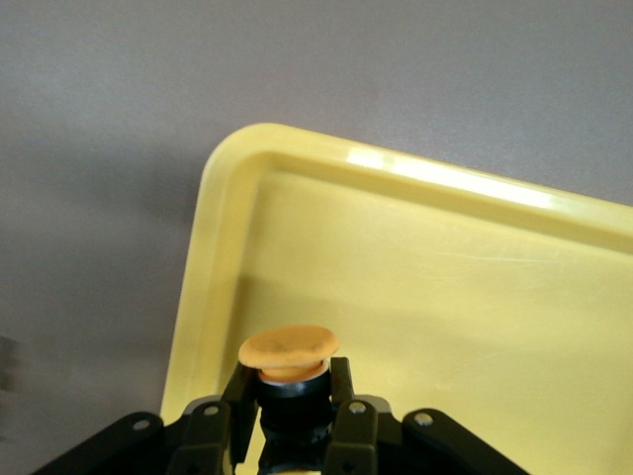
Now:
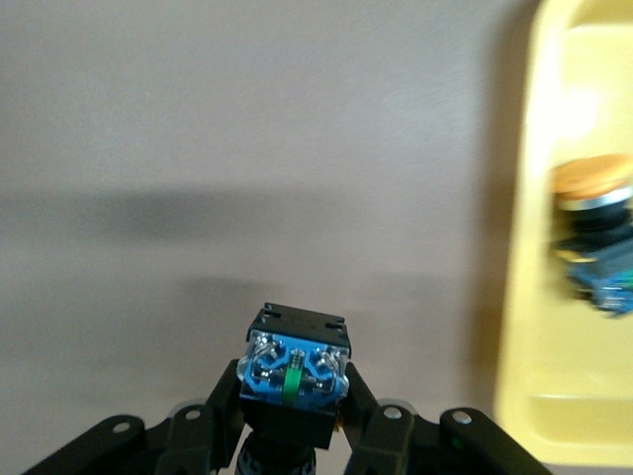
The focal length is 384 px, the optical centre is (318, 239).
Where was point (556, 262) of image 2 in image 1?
hidden
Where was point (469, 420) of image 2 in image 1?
on the gripper
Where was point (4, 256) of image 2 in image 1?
out of view
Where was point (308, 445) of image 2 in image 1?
moved
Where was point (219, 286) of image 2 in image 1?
out of view
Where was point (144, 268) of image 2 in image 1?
out of view
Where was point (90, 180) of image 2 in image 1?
out of view
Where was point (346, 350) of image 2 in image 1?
moved
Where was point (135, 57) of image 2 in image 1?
out of view
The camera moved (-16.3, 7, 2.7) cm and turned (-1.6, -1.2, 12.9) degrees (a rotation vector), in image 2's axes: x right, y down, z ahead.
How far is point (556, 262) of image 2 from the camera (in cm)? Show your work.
Match in image 1: hidden, so can't triangulate
Depth by eye: about 22.2 cm
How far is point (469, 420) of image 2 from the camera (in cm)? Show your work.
Match in image 1: it moves with the camera, so can't triangulate
Depth by eye: about 10.7 cm
